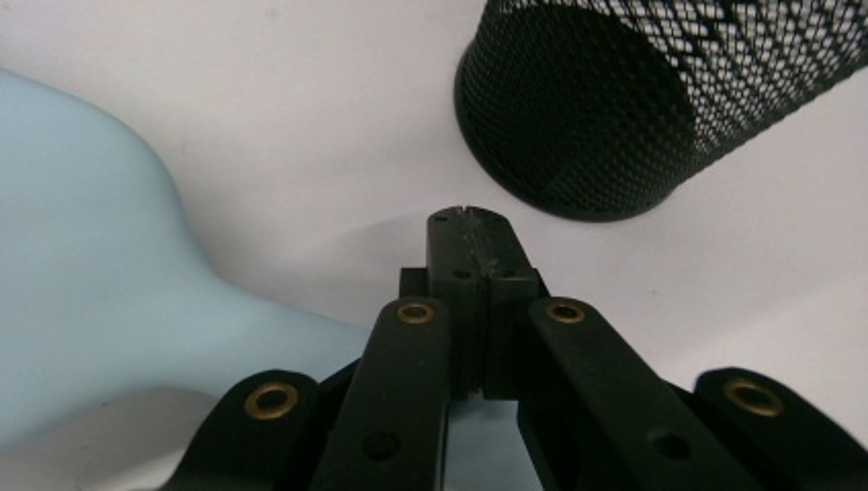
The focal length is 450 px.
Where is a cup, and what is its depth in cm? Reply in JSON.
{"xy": [633, 101], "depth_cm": 9.0}
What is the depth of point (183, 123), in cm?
12.9
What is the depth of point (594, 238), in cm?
13.9
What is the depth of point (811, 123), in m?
0.170
